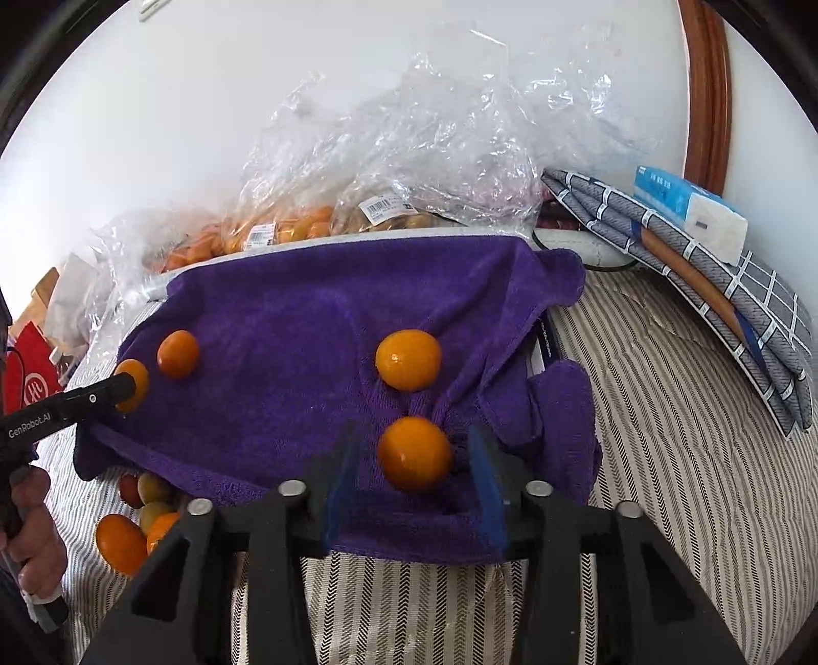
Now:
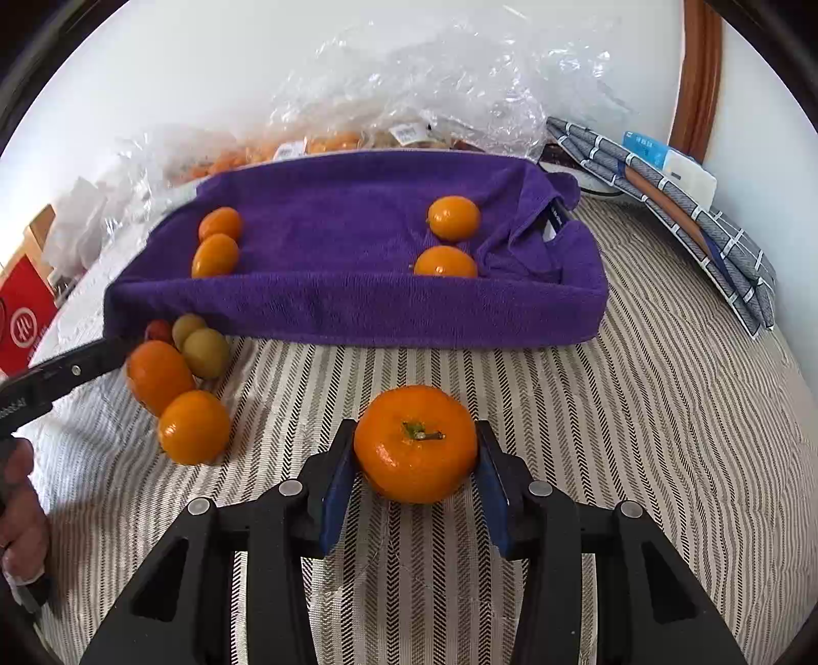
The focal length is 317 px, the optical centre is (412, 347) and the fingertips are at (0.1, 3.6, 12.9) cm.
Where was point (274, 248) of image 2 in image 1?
[227, 388]
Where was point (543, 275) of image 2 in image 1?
[520, 449]
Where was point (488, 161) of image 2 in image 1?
[468, 246]
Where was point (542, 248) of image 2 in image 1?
[524, 394]
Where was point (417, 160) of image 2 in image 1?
[384, 252]
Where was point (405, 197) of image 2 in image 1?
[370, 306]
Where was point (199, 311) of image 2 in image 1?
[156, 474]
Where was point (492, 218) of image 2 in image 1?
[467, 336]
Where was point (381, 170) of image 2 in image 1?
[344, 268]
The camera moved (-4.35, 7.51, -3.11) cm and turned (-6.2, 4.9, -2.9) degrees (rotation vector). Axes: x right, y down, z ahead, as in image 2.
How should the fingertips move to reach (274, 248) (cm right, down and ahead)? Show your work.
Match in image 1: (227, 388)
Lens distortion: too large to triangulate
Depth: about 21.5 cm
Right of the camera: about -10.5 cm
Down from the camera: about -7.5 cm
Offset = (right, down, depth) - fingertips = (-10.5, -7.5, 21.5) - (0.1, 3.6, 12.9) = (-10.6, -11.1, 8.6) cm
Would the fingertips close on that exact spot? no
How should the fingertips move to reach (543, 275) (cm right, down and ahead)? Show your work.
Match in image 1: (520, 449)
Lens distortion: too large to triangulate
Depth: about 17.4 cm
Right of the camera: about 7.8 cm
Down from the camera: about -4.2 cm
Offset = (right, down, depth) - fingertips = (7.8, -4.2, 17.4) - (0.1, 3.6, 12.9) = (7.7, -7.8, 4.5) cm
Would the fingertips close on that exact spot? no
